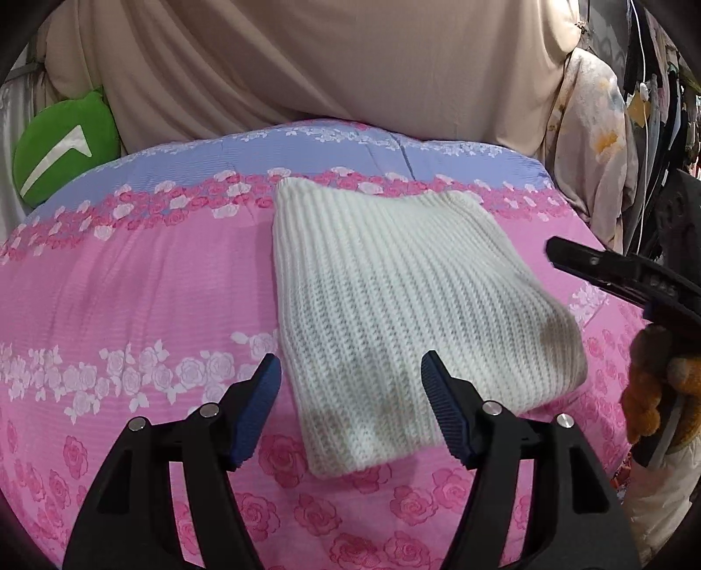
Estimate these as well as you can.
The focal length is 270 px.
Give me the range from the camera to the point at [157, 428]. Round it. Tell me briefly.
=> The point at [157, 428] sits 6 cm from the camera.
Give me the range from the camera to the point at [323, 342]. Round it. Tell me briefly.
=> The point at [323, 342] sits 17 cm from the camera.
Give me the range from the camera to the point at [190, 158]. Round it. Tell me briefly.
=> The point at [190, 158] sits 38 cm from the camera.
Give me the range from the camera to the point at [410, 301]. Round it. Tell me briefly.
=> The point at [410, 301] sits 18 cm from the camera.
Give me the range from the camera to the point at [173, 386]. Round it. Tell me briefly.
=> The point at [173, 386] sits 16 cm from the camera.
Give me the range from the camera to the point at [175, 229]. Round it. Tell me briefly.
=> The point at [175, 229] sits 27 cm from the camera.
